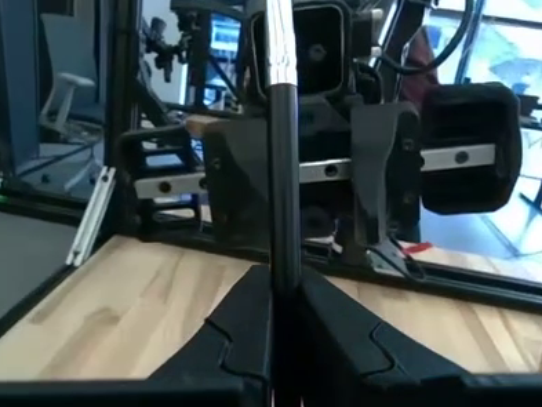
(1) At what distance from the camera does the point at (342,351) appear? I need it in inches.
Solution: 2.7
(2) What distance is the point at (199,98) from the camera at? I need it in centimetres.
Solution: 204.6
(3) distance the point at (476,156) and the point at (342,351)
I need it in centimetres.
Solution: 17.4
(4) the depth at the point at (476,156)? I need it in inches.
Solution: 8.4
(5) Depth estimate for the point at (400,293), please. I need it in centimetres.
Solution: 65.2
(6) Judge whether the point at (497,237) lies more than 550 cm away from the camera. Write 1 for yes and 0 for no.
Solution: 0
